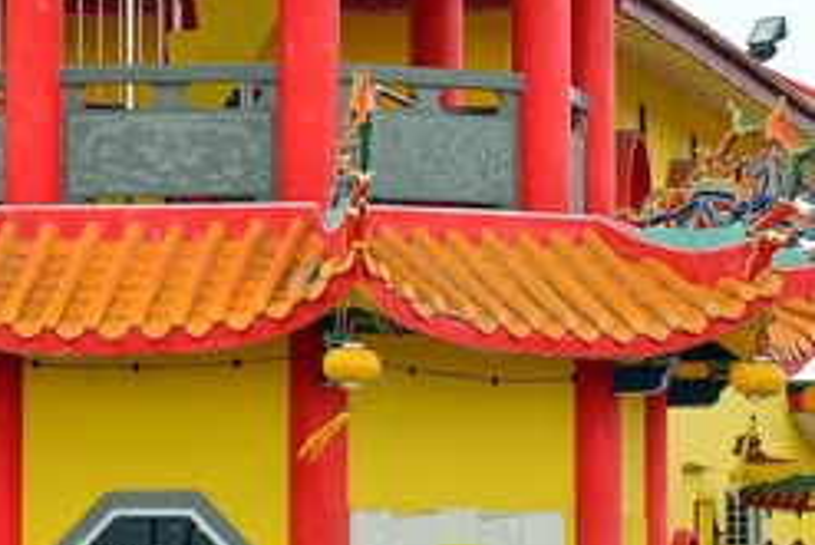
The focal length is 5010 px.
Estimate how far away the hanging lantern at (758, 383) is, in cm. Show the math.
Edge pixels: (730, 381), (786, 381)
Actual span ≈ 33.8 cm
Apparent span = 786 - 730 = 56 px
Depth = focal length * actual span / apparent span = 5010 * 33.8 / 56 = 3023.9 cm
